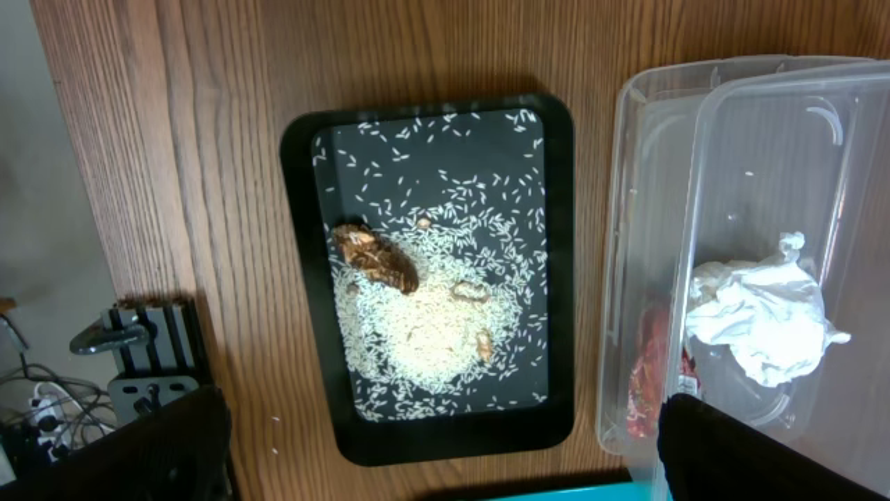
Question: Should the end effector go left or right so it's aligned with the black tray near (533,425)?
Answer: Right

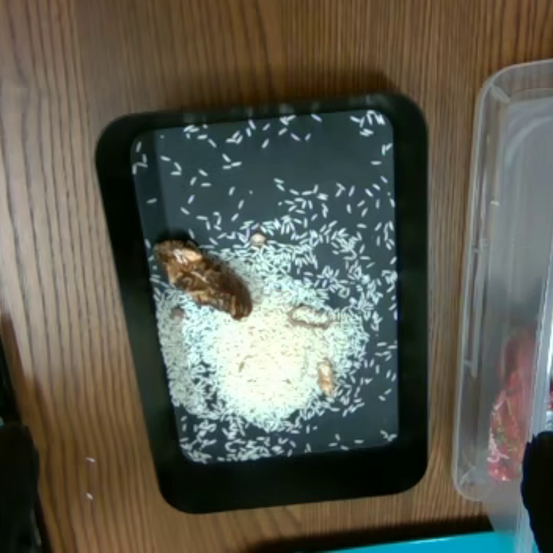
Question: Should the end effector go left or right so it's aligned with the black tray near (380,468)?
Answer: Right

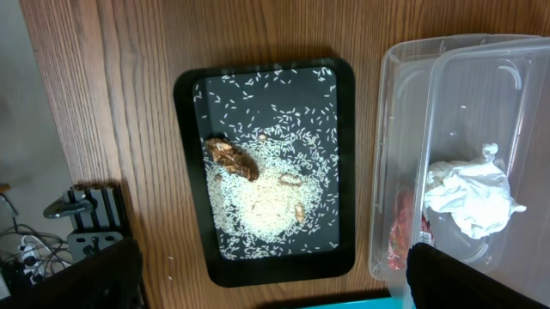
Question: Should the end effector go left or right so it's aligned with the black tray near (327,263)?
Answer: Right

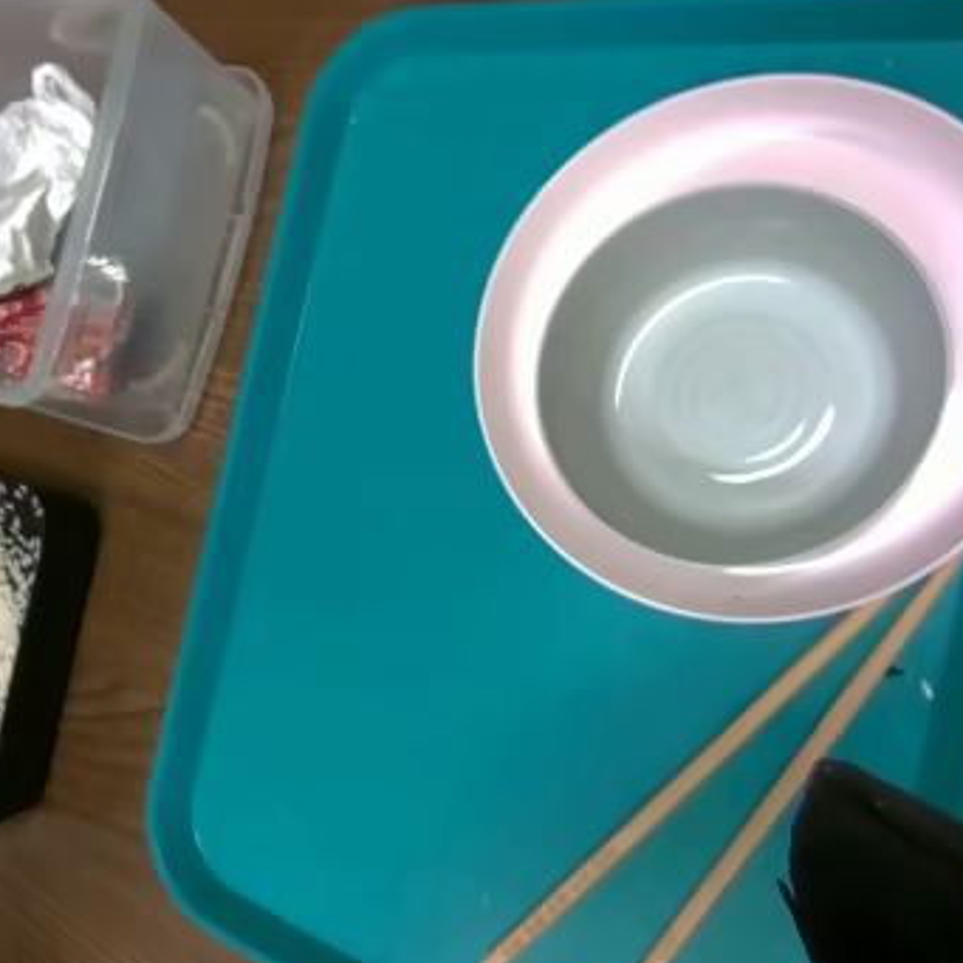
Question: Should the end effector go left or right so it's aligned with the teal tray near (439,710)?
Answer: Right

